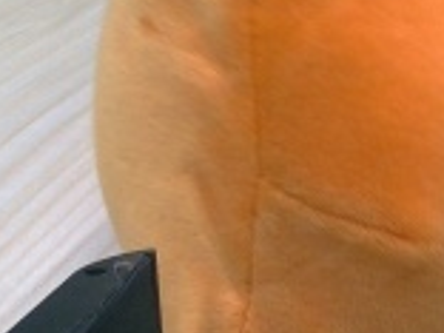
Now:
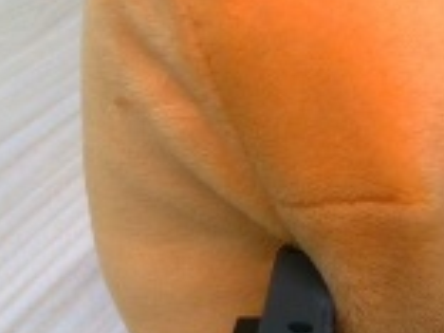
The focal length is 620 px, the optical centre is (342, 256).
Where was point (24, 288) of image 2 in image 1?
[76, 252]
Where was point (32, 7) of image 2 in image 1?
out of view
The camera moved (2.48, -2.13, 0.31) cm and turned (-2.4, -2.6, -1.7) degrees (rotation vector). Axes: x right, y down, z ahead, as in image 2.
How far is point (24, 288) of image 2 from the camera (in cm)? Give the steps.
Match in image 1: (76, 252)
Lens distortion: small
Corrected for the turn = (76, 252) rotated by (2.4, 2.6, 1.7) degrees = (109, 219)
Disparity in x = 109 - 24 = 85 px
Pixels from centre = 109 - 342 = -233 px
Depth = (focal length * move right - pixels from centre * move ahead) / disparity = (620 * 2.48 - (-233) * 0.31) / 85 = (1537.6 - (-72.23)) / 85 = 1609.83 / 85 = 18.9 cm
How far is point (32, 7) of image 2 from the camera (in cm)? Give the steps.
Match in image 1: out of view, so can't triangulate
Depth by eye: about 29.3 cm
